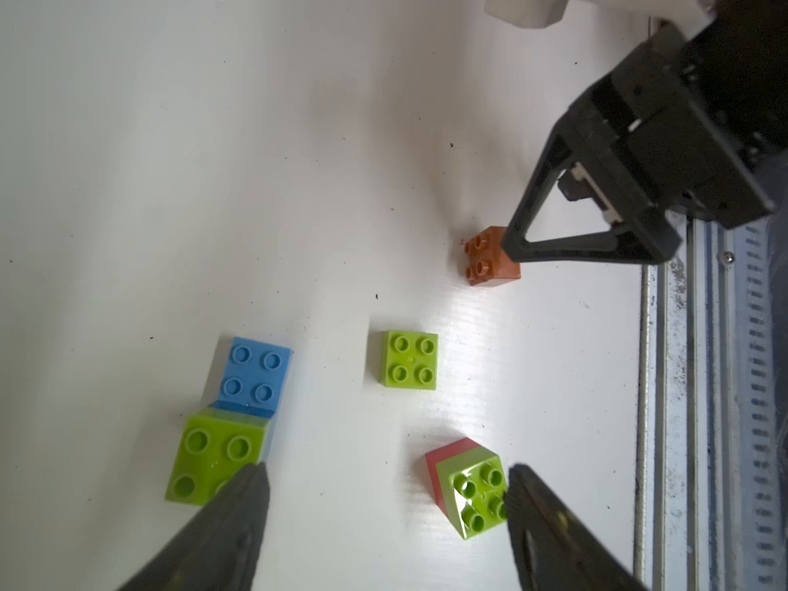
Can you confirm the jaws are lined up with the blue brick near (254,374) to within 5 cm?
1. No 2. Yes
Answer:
1
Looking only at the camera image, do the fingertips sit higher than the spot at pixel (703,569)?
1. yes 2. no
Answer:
1
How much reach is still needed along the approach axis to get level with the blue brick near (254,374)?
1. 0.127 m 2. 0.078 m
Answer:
2
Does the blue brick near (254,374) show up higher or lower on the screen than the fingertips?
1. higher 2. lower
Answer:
1
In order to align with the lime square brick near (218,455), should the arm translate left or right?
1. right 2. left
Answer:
2
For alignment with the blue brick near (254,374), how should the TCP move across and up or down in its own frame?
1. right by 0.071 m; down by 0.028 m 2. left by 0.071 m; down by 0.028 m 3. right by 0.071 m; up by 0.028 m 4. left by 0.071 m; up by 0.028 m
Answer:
2
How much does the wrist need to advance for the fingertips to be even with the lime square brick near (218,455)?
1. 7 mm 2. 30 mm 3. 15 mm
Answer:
2
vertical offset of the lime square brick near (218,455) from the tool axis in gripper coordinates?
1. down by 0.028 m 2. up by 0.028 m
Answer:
1
